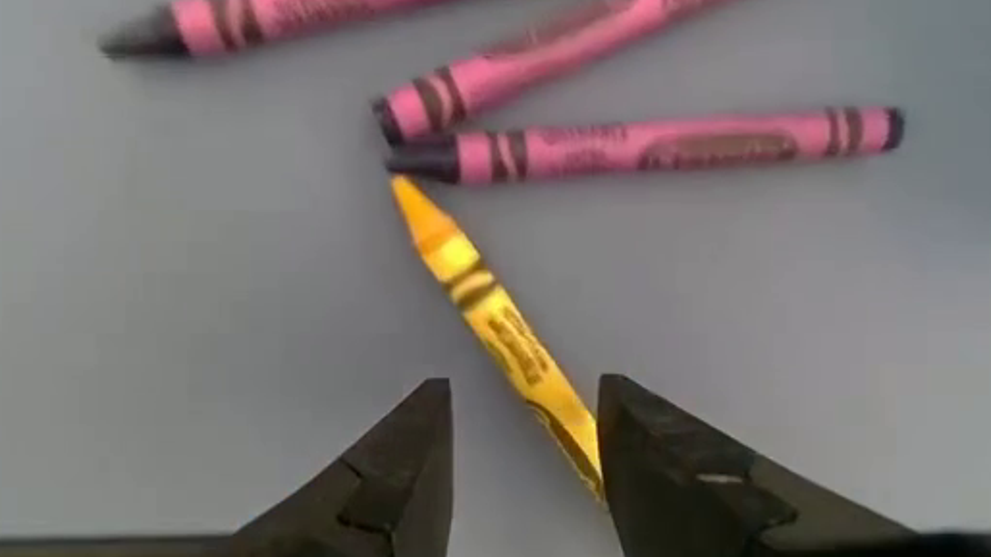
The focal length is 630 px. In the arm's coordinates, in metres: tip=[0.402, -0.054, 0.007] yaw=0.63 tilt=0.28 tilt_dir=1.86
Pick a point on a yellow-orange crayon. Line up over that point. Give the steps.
Yellow-orange crayon: at (494, 320)
Where the gripper would land: (515, 405)
Error right in the picture ~ -0.004 m
Error up in the picture ~ 0.017 m
Picture right, in the arm's axes = (cos(yaw), sin(yaw)) = (cos(0.63), sin(0.63)) = (0.808, 0.589)
Picture up, in the arm's axes = (-sin(yaw), cos(yaw)) = (-0.589, 0.808)
Move = error right * picture right + error up * picture up = -0.004 * (0.808, 0.589) + 0.017 * (-0.589, 0.808) = (-0.013, 0.011) m
New position = tip + move = (0.402, -0.054) + (-0.013, 0.011) = (0.389, -0.043) m
Distance to move = sqrt((-0.013)**2 + 0.011**2) = 0.017 m
Lined up already (within 0.02 m)? 0.017 < 0.02, so yes
